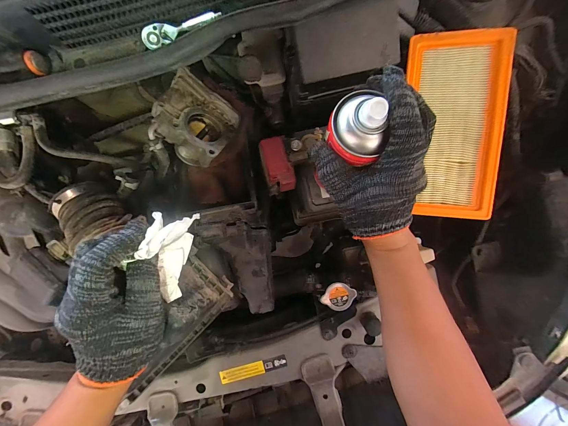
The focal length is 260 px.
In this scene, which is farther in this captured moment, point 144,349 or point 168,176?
point 168,176

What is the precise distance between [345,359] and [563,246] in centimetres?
34.8

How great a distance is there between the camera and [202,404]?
17.07 inches

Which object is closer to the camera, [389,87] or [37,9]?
[389,87]

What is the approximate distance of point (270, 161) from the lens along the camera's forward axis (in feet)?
1.159

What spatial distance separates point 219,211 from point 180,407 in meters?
0.332

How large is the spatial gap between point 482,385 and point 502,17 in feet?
1.605

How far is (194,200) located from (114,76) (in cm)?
18.9

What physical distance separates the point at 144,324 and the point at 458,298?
536 mm

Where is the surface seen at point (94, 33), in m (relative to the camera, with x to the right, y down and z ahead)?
(-0.214, -0.202, 0.291)

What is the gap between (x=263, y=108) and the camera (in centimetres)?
48.1

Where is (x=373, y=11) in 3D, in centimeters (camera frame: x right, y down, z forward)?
(10.9, -24.7, 31.8)

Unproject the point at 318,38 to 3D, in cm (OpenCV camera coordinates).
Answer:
(4.4, -22.0, 32.6)

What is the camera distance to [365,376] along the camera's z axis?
431 mm

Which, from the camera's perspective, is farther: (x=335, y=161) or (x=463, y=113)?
(x=463, y=113)

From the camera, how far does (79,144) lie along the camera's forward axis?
476 millimetres

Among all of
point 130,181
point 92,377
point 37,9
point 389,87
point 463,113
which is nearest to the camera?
point 389,87

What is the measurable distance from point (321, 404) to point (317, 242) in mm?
333

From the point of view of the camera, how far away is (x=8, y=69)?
28.0 cm

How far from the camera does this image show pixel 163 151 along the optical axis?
372 millimetres

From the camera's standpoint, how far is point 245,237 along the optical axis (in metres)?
0.379

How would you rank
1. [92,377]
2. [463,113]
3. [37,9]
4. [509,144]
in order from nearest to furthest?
[92,377]
[37,9]
[463,113]
[509,144]

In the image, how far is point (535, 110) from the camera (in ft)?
1.365
